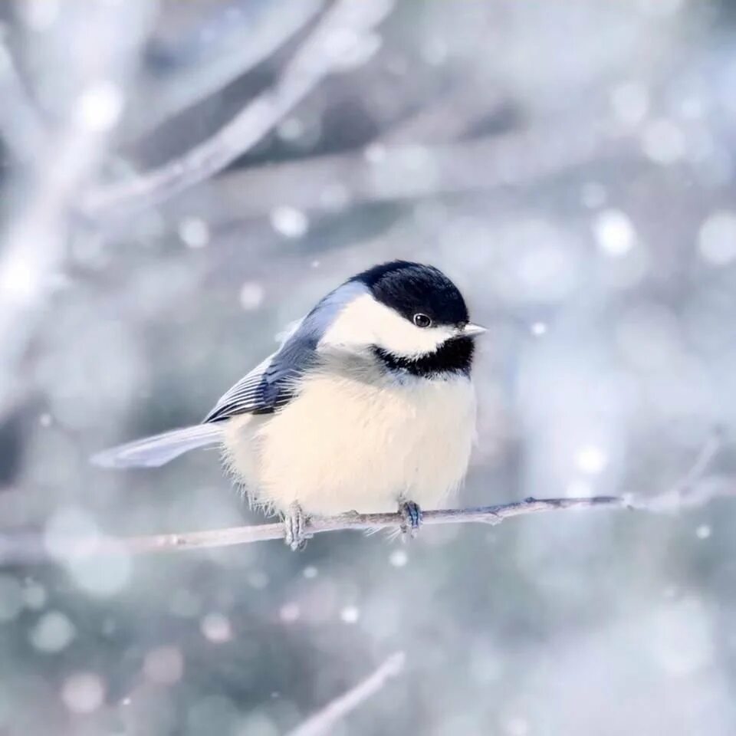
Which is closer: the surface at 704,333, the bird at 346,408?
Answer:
It looks like the bird at 346,408 is nearer.
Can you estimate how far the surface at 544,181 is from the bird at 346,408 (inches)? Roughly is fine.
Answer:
My estimate is 6 inches.
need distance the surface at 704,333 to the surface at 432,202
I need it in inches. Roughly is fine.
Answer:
It's about 4 inches.
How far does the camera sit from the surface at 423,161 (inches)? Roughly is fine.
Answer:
The depth is 18 inches.
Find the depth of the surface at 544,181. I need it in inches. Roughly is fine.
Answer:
18 inches from the camera.
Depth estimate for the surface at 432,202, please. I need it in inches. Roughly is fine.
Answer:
The camera is 18 inches from the surface at 432,202.
